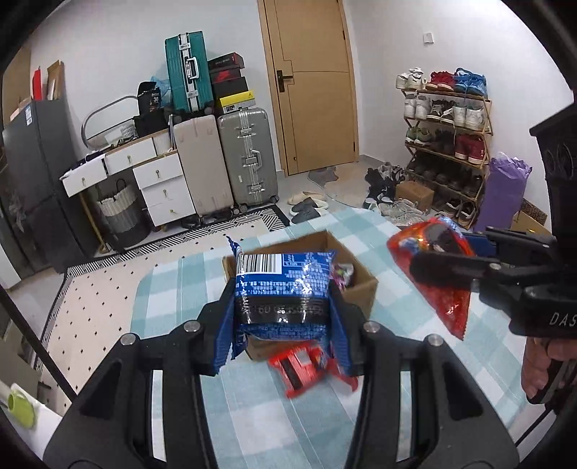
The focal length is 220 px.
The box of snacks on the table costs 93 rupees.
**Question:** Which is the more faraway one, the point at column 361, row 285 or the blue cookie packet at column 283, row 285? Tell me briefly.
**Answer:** The point at column 361, row 285 is farther.

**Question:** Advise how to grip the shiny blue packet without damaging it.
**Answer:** Gently, without crushing it

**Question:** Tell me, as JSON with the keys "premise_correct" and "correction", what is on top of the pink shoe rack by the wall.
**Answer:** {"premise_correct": false, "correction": "The shoe rack is brown, not pink; pairs of shoes are on its top shelf."}

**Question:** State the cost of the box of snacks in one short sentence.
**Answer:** The box of snacks costs 93 rupees.

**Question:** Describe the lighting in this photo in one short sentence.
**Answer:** The room is brightly and fairly evenly lit.

